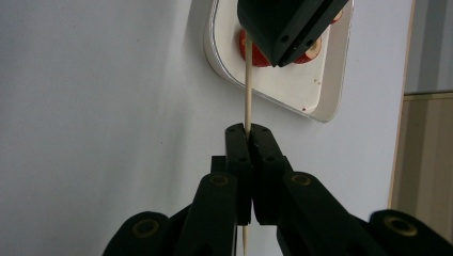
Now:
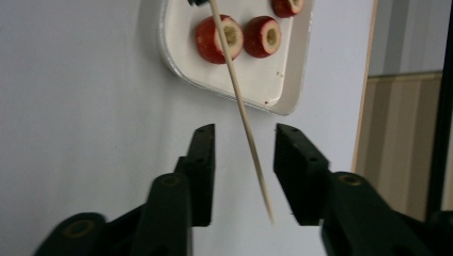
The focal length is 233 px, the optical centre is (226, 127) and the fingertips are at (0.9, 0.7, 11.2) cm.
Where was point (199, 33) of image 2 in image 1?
[243, 36]
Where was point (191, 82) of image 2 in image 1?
[236, 81]
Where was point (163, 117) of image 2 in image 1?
[207, 117]
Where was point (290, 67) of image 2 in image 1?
[327, 75]
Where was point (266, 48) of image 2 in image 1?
[307, 53]
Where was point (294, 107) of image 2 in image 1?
[333, 114]
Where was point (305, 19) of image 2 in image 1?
[343, 28]
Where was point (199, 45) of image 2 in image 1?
[242, 48]
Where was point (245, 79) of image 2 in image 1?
[284, 85]
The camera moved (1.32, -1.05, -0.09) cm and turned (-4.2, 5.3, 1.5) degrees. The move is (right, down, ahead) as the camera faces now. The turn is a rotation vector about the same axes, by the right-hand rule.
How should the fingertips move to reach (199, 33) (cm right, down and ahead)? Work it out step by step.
In image 1: (243, 36)
Lens distortion: small
Without the rotation = (243, 36) rotated by (4.2, -5.3, -1.5) degrees = (219, 16)
Disparity in x = 219 − 199 = 20 px
Pixels from centre = 219 − 226 = -7 px
Depth = (focal length × move right − pixels from centre × move ahead) / disparity = (233 × 1.32 − (-7) × (-0.09)) / 20 = (307.56 − 0.63) / 20 = 306.93 / 20 = 15.3 cm
Right of the camera = (x − centre x) × depth / focal length = (199 − 226) × 15.3 / 233 = -1.8 cm
Down from the camera = (y − centre y) × depth / focal length = (33 − 127) × 15.3 / 233 = -6.2 cm
Offset = (right, down, depth) − fingertips = (-1.8, -6.2, 15.3) − (0.9, 0.7, 11.2) = (-2.7, -6.9, 4.1) cm
Would closing now pinch that exact spot? no
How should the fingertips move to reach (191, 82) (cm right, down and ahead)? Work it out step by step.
In image 1: (236, 81)
Lens distortion: small
Without the rotation = (236, 81) rotated by (4.2, -5.3, -1.5) degrees = (213, 63)
Disparity in x = 213 − 191 = 22 px
Pixels from centre = 213 − 226 = -13 px
Depth = (focal length × move right − pixels from centre × move ahead) / disparity = (233 × 1.32 − (-13) × (-0.09)) / 22 = (307.56 − 1.17) / 22 = 306.39 / 22 = 13.9 cm
Right of the camera = (x − centre x) × depth / focal length = (191 − 226) × 13.9 / 233 = -2.1 cm
Down from the camera = (y − centre y) × depth / focal length = (82 − 127) × 13.9 / 233 = -2.7 cm
Offset = (right, down, depth) − fingertips = (-2.1, -2.7, 13.9) − (0.9, 0.7, 11.2) = (-3.0, -3.4, 2.7) cm
Would closing now pinch that exact spot? no
